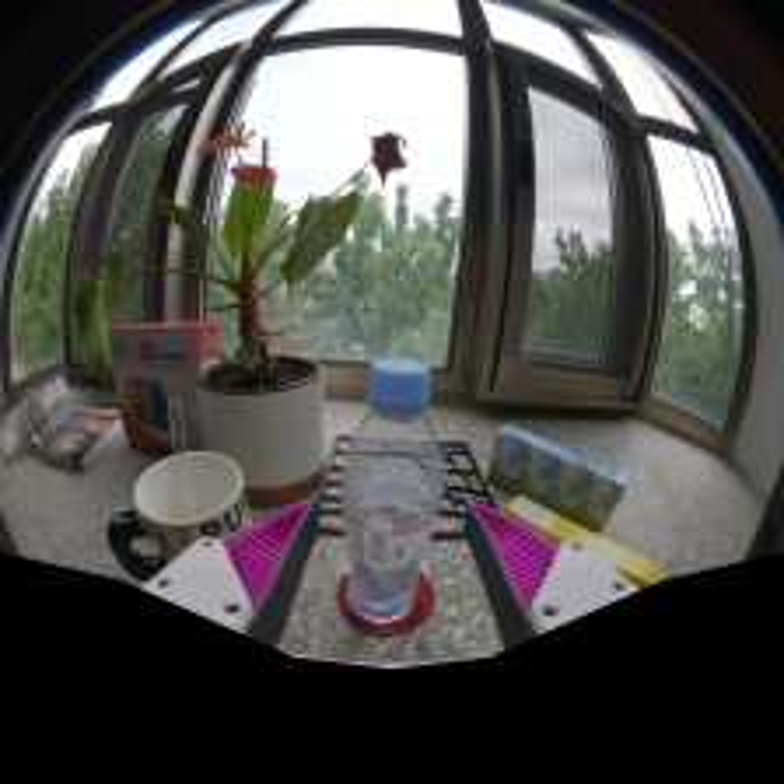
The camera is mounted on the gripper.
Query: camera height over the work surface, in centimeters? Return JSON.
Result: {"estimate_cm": 25.8}
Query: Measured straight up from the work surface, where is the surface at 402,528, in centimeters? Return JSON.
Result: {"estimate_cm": 13.5}
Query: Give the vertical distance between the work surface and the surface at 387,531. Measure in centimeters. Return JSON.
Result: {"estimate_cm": 13.3}
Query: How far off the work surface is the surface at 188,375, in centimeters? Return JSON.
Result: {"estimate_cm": 14.1}
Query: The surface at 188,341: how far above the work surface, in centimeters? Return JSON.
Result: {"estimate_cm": 18.8}
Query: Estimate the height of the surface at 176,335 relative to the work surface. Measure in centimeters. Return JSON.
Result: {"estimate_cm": 19.7}
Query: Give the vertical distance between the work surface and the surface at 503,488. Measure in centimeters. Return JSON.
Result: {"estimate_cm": 0.0}
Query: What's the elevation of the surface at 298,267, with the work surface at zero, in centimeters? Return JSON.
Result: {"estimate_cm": 27.8}
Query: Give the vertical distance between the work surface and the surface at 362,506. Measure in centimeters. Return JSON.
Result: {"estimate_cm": 14.5}
